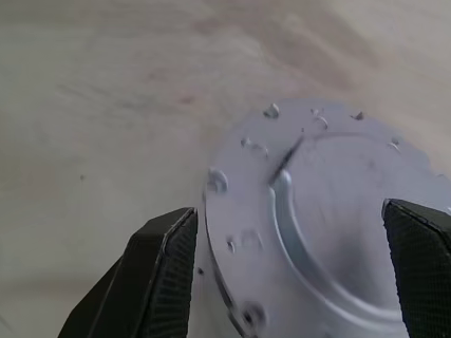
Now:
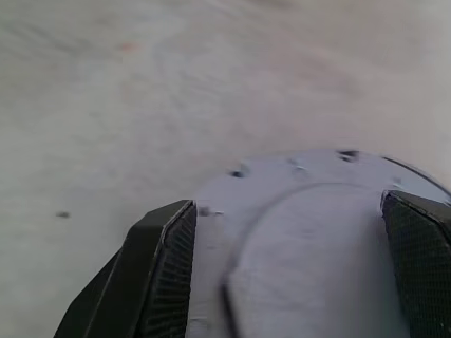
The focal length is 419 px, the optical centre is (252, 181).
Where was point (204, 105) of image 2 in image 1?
hidden
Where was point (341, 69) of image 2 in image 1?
[386, 104]
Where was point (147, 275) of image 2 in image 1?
on the gripper
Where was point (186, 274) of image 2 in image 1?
on the gripper
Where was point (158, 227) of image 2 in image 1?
on the gripper
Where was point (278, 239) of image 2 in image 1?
out of view
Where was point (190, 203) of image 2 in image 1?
on the gripper
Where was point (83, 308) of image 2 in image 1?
on the gripper
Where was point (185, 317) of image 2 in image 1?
on the gripper
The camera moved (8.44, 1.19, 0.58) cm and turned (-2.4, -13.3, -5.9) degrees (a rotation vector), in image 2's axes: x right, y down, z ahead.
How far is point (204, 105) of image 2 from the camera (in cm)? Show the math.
Match in image 1: hidden, so can't triangulate
Estimated depth: about 17.1 cm
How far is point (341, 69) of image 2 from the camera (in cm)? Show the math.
Match in image 1: (386, 104)
Lens distortion: small
With the camera's turn undone = (386, 104) rotated by (2.4, 13.3, 5.9) degrees = (515, 97)
Parallax in x = 515 - 341 = 174 px
Pixels from centre = 515 - 252 = 263 px
Depth = (focal length * move right - pixels from centre * move ahead) / parallax = (419 * 8.44 - 263 * 0.58) / 174 = (3536.36 - 152.54) / 174 = 3383.82 / 174 = 19.4 cm
